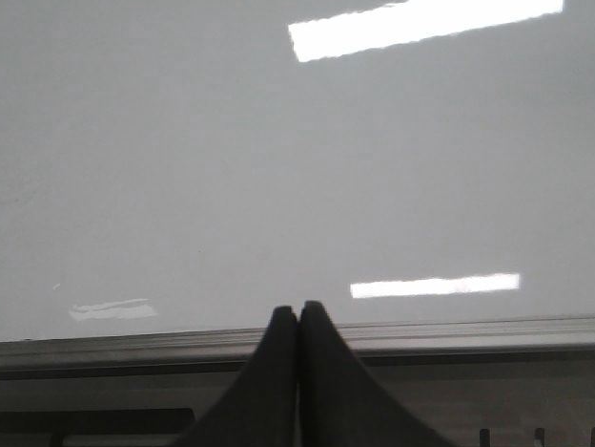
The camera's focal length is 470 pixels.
**How far is it from the surface at (533, 134) over to the surface at (252, 181) (m)?**
about 0.199m

**Quick one: how much further out is the surface at (24, 234) than the surface at (533, 134) (m)?**
about 0.068m

**Could you estimate how far the surface at (529, 225) is from the camera (m)?**
about 0.307m

